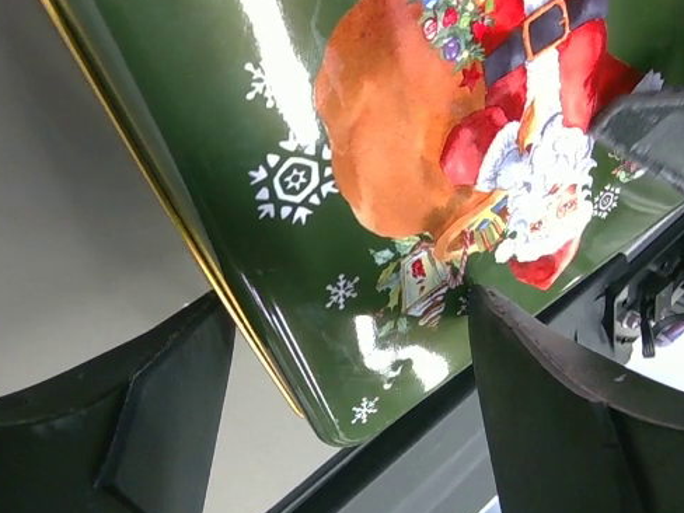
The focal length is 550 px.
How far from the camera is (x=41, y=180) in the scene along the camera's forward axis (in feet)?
0.436

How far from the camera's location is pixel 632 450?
0.063m

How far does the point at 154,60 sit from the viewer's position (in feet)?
0.271

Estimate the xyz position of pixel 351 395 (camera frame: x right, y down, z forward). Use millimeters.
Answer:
(2, 35, 142)

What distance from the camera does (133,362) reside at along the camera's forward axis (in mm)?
94

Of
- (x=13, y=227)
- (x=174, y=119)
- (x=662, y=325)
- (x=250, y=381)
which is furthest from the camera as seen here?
(x=662, y=325)

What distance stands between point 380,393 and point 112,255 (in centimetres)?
8.3

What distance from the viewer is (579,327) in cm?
34.2

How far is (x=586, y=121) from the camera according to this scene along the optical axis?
0.139 meters

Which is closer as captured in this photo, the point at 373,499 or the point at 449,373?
the point at 449,373

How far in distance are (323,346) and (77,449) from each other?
6.7 cm

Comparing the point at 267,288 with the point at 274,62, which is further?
the point at 267,288

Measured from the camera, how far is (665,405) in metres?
0.072

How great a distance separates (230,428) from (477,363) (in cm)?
11.0

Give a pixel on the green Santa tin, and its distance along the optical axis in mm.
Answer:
(453, 73), 111 mm

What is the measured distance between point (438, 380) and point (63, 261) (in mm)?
107

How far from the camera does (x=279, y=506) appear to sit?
0.255m

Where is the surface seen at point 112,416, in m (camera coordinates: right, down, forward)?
(-0.032, 0.022, 0.077)
